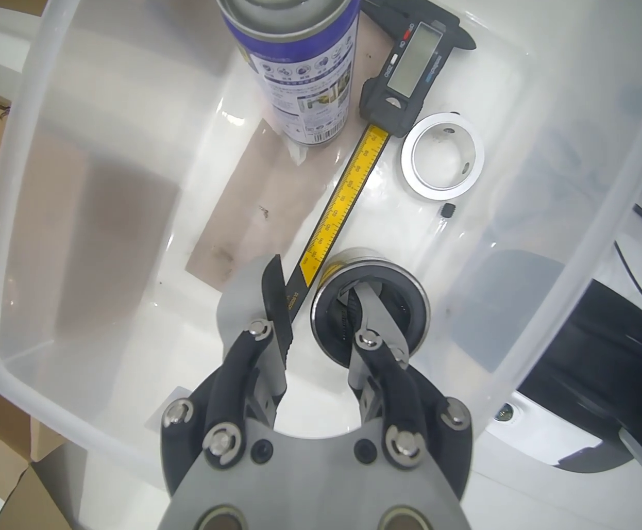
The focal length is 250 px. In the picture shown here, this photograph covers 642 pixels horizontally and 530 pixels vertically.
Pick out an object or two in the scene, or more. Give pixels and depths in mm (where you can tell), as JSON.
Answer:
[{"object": "steel bearing", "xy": [420, 314]}, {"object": "silver ring", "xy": [441, 192]}, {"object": "digital caliper", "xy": [411, 70], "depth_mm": 137}, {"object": "blue spray can", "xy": [298, 60], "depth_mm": 78}, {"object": "tiny black screw", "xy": [446, 212], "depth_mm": 157}]

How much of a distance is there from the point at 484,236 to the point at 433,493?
0.155 meters

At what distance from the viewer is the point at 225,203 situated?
167mm

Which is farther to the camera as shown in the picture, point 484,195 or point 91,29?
point 484,195

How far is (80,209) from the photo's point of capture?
10.7 cm

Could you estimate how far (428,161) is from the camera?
0.155 m

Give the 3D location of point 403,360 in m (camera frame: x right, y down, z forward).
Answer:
(0.029, 0.034, 0.087)

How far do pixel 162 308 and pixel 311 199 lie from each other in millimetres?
140

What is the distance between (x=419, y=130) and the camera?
0.474 ft

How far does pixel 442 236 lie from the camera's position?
6.44 inches

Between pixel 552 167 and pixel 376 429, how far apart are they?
19.3cm

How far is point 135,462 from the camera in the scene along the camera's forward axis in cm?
9.1

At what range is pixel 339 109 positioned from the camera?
0.123 metres

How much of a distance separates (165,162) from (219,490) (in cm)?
16.6

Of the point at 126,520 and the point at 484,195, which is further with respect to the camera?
the point at 126,520

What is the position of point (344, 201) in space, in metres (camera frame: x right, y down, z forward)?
(0.015, -0.040, 0.157)

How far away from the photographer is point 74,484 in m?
0.216
